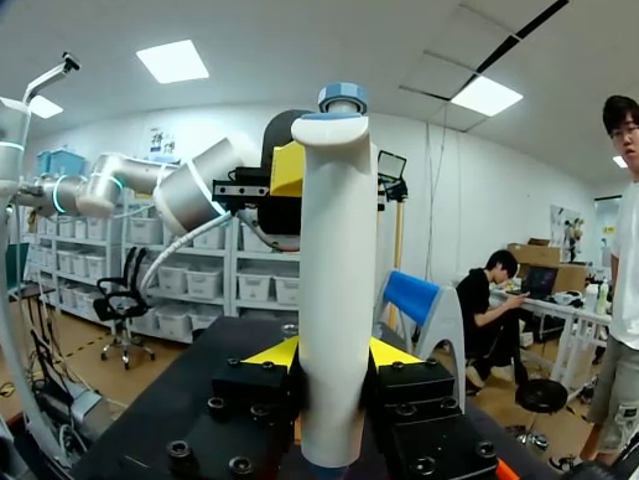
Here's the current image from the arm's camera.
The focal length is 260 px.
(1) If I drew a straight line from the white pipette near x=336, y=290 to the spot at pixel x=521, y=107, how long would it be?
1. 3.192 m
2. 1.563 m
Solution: 1
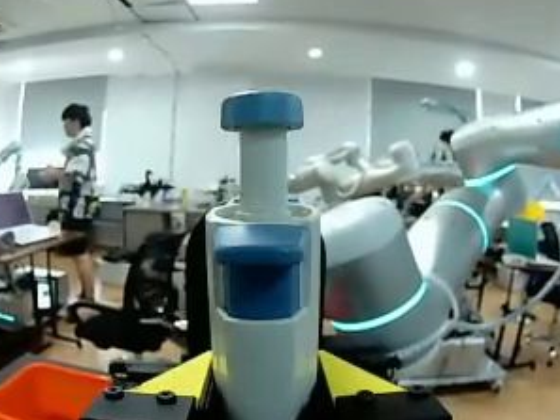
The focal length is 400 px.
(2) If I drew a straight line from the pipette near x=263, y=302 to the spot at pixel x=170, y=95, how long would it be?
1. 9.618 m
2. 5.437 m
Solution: 2
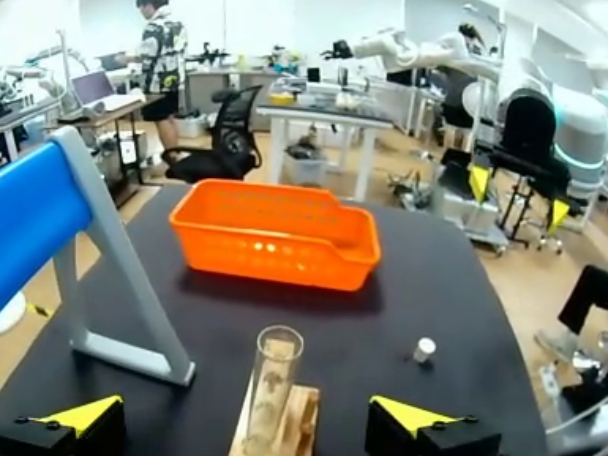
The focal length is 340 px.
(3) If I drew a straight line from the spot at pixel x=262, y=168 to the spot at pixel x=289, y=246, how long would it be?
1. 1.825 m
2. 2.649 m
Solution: 2
